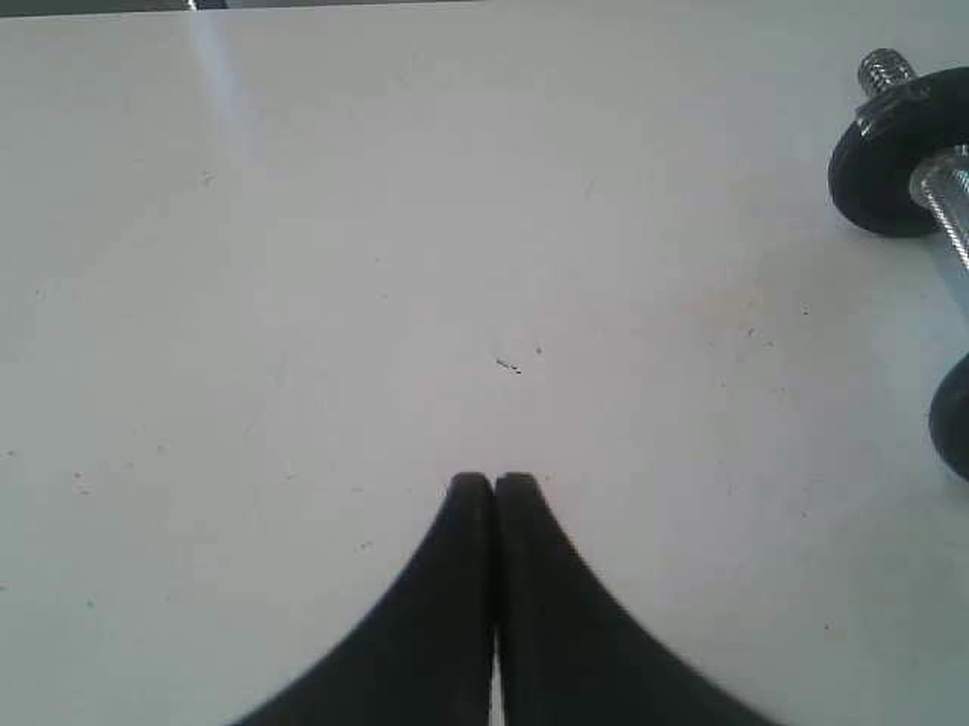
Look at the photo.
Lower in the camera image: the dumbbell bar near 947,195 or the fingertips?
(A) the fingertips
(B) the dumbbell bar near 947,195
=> (A) the fingertips
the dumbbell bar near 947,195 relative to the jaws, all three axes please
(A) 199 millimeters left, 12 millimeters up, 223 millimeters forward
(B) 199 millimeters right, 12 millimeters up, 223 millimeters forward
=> (B) 199 millimeters right, 12 millimeters up, 223 millimeters forward
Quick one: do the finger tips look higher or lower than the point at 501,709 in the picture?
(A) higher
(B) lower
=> (A) higher
